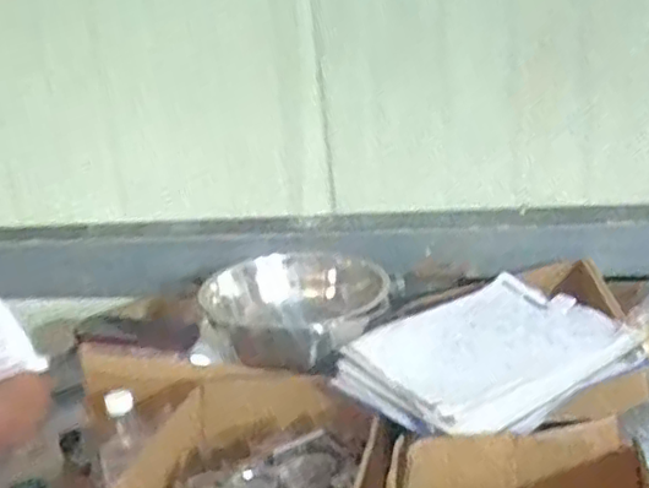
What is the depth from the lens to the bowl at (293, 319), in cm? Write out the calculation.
Edge pixels: (198, 303), (389, 303)
Physical size parallel to the image plane ~ 25.9 cm
Size in the image = 389 - 198 = 191 px
Focal length ~ 720 px
Depth = focal length * physical size / size in the image = 720 * 25.9 / 191 = 97.6 cm
